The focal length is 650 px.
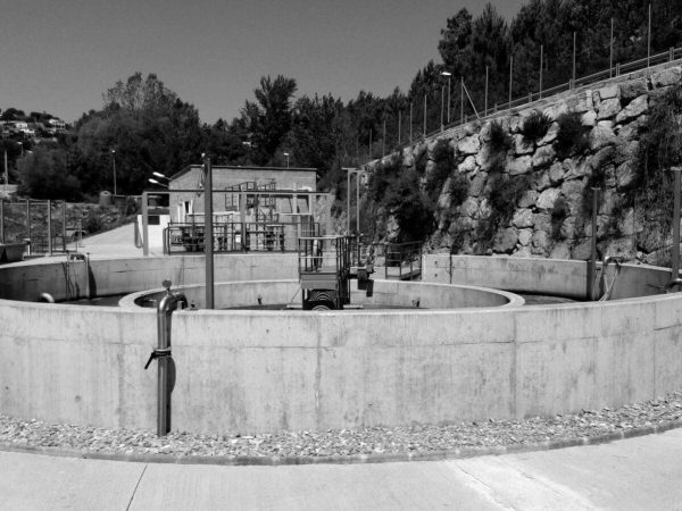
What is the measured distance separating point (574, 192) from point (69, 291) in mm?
20132

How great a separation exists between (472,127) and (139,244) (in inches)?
883

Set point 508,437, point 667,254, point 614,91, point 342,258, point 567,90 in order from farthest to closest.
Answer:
1. point 567,90
2. point 614,91
3. point 667,254
4. point 342,258
5. point 508,437

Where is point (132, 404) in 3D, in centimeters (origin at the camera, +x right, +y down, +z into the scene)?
(-230, 165, 714)

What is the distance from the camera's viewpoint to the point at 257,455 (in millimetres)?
6277

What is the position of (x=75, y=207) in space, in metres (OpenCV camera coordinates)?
(-32.56, -5.93, 79.62)

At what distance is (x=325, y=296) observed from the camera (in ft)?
48.8

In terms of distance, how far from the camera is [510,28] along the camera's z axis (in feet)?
202

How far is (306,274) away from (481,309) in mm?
7651

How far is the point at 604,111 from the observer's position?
26.8 metres

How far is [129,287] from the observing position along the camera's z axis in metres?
18.8

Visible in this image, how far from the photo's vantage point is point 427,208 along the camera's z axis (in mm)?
35844

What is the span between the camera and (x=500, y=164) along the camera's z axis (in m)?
31.8

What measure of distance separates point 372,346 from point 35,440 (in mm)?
3665

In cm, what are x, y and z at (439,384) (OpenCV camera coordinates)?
(109, 143, 719)

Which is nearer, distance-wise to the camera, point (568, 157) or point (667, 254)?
point (667, 254)

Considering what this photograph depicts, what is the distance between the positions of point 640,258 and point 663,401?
16442 mm

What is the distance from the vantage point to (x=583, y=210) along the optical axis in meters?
26.3

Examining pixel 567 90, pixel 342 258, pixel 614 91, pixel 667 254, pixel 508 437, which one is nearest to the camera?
pixel 508 437

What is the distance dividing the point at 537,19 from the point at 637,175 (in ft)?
134

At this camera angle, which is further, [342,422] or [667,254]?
[667,254]

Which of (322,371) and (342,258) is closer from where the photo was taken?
(322,371)

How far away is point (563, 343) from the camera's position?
749cm
